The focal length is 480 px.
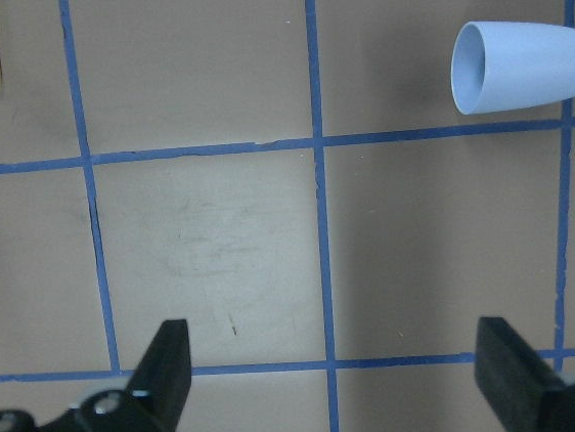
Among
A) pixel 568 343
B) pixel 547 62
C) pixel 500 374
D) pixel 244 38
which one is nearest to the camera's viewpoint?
pixel 500 374

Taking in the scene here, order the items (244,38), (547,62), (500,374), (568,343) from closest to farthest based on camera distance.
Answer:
(500,374) < (547,62) < (244,38) < (568,343)

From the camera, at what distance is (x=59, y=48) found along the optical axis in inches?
18.95

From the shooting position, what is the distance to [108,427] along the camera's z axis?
9.2 centimetres

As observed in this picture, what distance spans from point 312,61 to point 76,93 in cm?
24.1

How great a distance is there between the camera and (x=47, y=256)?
20.60 inches

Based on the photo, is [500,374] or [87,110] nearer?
[500,374]

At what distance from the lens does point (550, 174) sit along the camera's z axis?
1.536 ft

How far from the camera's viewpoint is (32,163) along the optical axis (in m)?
0.505

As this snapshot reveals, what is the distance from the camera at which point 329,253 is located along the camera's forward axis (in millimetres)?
499

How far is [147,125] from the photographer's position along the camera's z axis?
1.604 ft

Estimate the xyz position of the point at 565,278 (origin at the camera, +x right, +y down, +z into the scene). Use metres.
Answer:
(0.286, 0.065, 0.486)

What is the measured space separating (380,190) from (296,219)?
9.0 cm

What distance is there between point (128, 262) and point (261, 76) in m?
0.241

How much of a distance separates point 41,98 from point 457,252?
45.4 cm

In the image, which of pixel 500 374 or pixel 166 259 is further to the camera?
pixel 166 259

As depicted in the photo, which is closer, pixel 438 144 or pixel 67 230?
pixel 438 144

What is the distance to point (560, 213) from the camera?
0.474 m

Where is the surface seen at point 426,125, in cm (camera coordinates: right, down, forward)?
(13.7, -8.9, 46.9)

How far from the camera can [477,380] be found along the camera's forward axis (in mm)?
142

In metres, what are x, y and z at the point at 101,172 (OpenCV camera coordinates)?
(-0.193, -0.045, 0.502)

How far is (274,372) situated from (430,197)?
25.2cm

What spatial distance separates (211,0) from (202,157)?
15.1 cm
